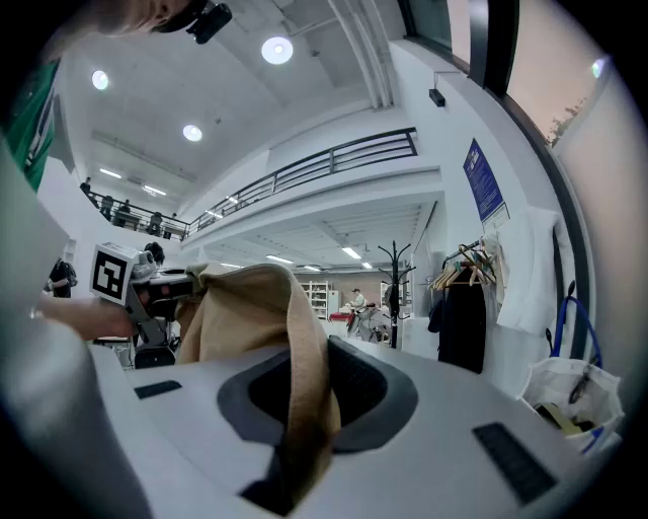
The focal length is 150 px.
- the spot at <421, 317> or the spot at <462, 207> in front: The spot at <462, 207>
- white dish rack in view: No
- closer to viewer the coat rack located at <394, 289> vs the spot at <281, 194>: The coat rack located at <394, 289>
